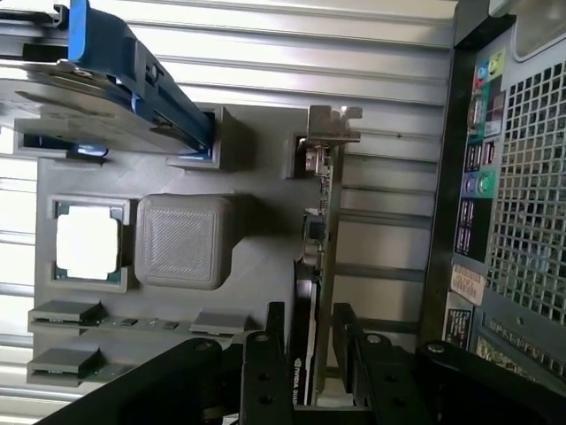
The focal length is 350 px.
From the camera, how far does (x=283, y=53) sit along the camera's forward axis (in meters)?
0.247

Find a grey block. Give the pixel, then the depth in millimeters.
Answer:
[181,238], 106 millimeters

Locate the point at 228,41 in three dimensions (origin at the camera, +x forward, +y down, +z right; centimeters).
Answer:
(24.8, -12.5, -3.8)

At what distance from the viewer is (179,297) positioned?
24.9 centimetres

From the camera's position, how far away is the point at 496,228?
19.0 cm

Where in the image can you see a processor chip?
(87, 244)

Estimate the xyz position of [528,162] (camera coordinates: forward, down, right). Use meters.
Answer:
(0.167, -0.026, 0.119)

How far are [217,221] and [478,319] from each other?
0.208 m

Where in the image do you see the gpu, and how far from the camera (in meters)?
[317, 238], 0.177 meters

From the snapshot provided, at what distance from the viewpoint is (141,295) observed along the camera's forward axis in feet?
0.817

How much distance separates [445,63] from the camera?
24.4cm

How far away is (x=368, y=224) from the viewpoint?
0.831 feet

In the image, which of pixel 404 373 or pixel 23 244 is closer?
pixel 404 373

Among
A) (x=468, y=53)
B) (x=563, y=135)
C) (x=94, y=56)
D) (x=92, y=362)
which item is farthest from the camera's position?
(x=92, y=362)

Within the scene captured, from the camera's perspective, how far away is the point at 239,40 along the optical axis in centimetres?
24.7

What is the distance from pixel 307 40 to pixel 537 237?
189 mm

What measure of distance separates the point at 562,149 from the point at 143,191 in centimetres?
24.0

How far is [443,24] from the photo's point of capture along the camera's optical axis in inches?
9.52

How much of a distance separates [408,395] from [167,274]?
0.074 m

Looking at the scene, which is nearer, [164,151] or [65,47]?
[65,47]
